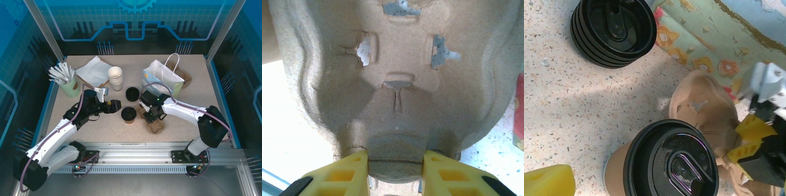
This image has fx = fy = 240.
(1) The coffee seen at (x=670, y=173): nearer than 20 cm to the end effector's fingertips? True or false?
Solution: true
